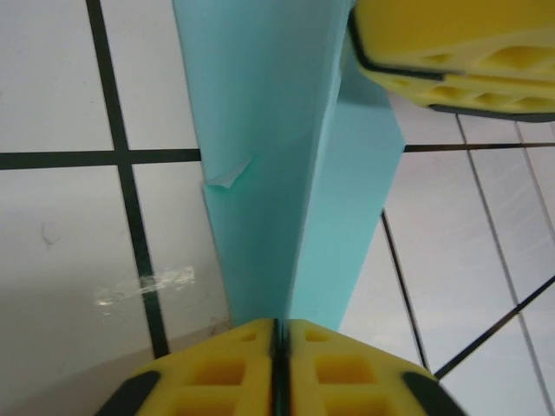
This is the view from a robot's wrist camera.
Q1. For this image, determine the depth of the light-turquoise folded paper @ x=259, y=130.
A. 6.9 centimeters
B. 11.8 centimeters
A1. B

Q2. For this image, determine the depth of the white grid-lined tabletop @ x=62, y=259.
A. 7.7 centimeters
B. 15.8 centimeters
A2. A

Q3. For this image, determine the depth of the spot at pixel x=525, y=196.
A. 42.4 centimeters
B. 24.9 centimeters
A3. B

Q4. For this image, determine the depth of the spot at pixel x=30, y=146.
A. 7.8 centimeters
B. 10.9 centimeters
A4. A

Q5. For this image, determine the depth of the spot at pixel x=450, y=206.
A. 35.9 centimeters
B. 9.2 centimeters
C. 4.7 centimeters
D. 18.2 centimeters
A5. D

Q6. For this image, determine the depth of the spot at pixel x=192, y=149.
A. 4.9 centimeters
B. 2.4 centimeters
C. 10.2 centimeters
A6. C

